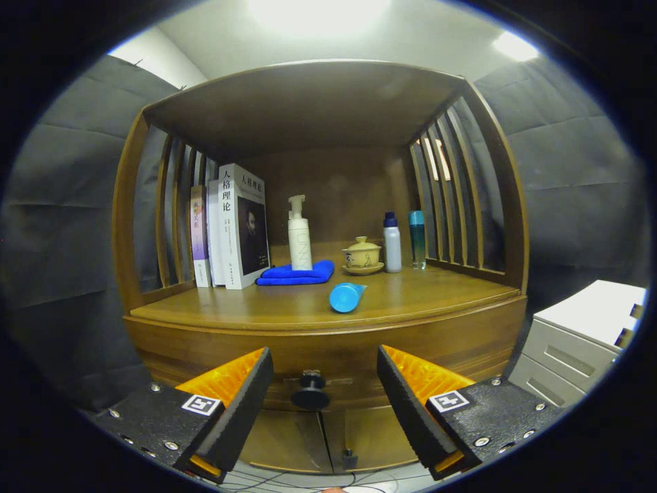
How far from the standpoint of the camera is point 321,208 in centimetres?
57.5

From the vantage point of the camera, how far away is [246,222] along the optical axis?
1.426 ft

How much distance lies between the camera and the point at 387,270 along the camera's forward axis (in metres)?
0.464

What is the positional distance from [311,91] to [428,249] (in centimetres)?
46.2

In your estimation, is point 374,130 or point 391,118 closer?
point 391,118

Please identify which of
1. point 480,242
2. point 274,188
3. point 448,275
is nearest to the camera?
point 480,242

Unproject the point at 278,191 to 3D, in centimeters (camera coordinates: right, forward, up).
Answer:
(-13.3, 57.1, 16.9)

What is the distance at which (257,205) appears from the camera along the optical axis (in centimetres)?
50.1

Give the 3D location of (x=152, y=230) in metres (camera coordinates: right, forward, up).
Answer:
(-0.764, 0.755, 0.091)

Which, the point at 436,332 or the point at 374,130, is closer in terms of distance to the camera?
the point at 436,332

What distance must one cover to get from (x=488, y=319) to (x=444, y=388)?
184 mm

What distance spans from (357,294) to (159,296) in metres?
0.329

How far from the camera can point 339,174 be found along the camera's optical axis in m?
0.572

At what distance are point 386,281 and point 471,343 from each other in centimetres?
20.1

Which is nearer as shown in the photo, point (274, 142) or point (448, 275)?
point (448, 275)

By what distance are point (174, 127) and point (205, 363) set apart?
48.0 cm

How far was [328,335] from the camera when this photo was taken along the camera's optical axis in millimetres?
204

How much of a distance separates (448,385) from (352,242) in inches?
20.07

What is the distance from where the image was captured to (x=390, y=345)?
0.665 feet

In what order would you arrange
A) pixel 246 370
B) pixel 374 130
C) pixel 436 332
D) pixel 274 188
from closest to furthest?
pixel 246 370 → pixel 436 332 → pixel 374 130 → pixel 274 188

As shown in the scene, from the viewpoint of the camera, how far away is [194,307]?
274 mm

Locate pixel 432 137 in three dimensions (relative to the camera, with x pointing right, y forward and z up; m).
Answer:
(0.232, 0.403, 0.279)

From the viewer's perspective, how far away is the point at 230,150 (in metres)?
0.502
